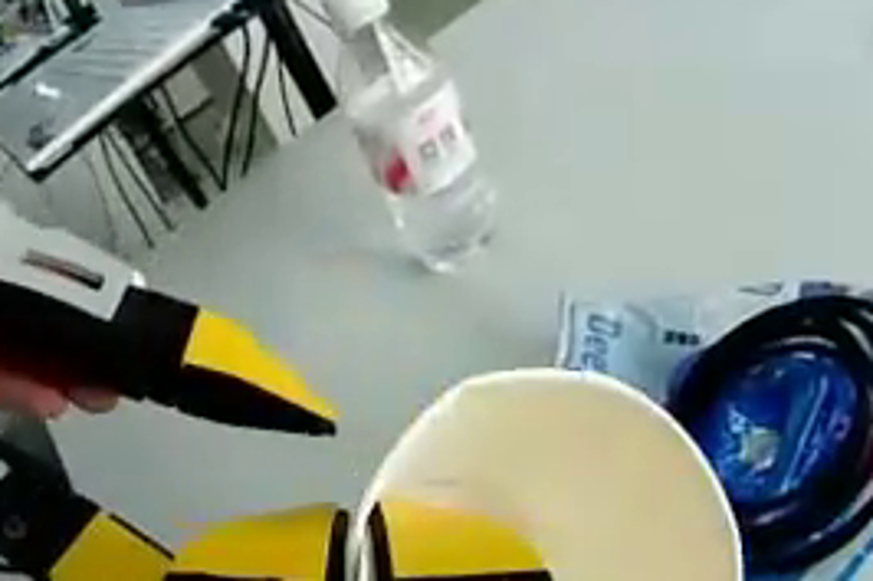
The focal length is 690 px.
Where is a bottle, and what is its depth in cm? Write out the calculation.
Pixel: (395, 90)
Edges: (360, 140), (456, 98)
Size in the image = sqrt((456 - 360)^2 + (140 - 98)^2) = 105 px
Physical size ≈ 5.4 cm
Distance = focal length * physical size / size in the image = 690 * 5.4 / 105 = 35.5 cm
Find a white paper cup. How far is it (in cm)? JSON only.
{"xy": [549, 451], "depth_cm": 11.3}
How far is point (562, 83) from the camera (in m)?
0.526
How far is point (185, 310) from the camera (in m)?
0.188
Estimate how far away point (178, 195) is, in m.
1.898
